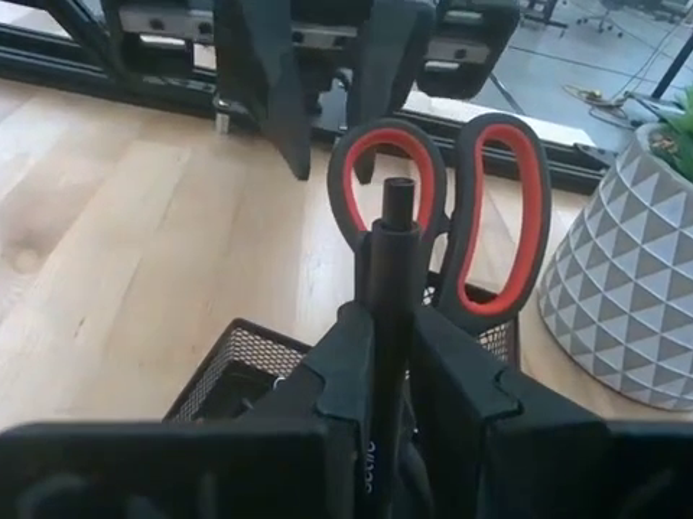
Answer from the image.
Q: By how much does the camera's distance to the point at [289, 121] exceed its distance to the red-handled scissors at [462, 202]? Give it in centimetres. Answer in a sentence.
A: From the camera, the point at [289, 121] is more distant than the red-handled scissors at [462, 202] by 3 cm.
Q: Camera-wise, the point at [416, 71] or the black pen at [384, 310], which is closer? Answer in a sentence.
A: For the point at [416, 71] versus the black pen at [384, 310], closer to the camera is the black pen at [384, 310].
Q: Measured from the camera, is the point at [532, 94] farther than the point at [410, 427]?
A: Yes
